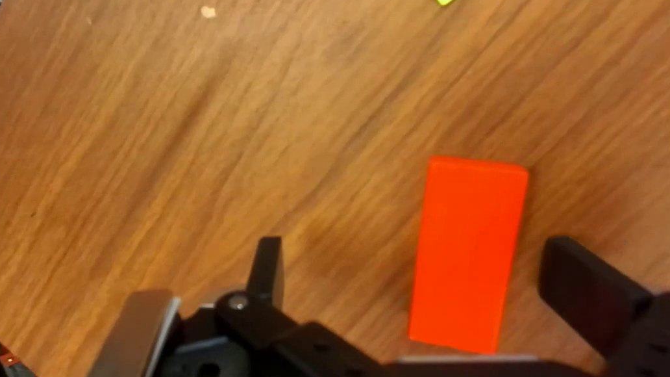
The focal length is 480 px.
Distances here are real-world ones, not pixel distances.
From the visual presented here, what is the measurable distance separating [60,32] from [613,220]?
21.0 cm

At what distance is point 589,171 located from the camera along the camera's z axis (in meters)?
0.154

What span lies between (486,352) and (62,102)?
0.186m

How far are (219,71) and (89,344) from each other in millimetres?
141

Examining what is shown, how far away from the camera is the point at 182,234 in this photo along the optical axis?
0.193 metres

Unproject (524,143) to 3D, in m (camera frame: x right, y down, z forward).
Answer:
(0.062, -0.015, 0.156)

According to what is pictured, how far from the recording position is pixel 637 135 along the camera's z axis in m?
0.148

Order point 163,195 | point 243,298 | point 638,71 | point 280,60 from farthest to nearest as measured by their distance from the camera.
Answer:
point 163,195 → point 280,60 → point 638,71 → point 243,298

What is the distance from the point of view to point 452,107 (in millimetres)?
159

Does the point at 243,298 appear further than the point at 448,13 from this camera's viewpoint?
No

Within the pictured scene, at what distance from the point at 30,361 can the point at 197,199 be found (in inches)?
5.05

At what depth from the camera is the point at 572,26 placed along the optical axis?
0.146 metres

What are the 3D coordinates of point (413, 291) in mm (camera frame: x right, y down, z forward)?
(27, 35, 163)

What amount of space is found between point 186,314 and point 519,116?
152 mm

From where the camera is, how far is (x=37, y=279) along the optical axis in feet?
0.705

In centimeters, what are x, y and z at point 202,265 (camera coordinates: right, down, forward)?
(-5.5, 3.2, 19.5)

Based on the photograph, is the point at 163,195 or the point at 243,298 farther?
the point at 163,195

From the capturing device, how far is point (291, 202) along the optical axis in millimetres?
179

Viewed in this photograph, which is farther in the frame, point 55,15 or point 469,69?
point 55,15

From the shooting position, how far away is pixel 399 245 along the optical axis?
174 mm

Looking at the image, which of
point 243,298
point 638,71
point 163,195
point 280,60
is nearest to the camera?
point 243,298

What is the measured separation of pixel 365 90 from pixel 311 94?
1.9 centimetres

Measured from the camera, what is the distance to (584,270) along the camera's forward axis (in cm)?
13.4
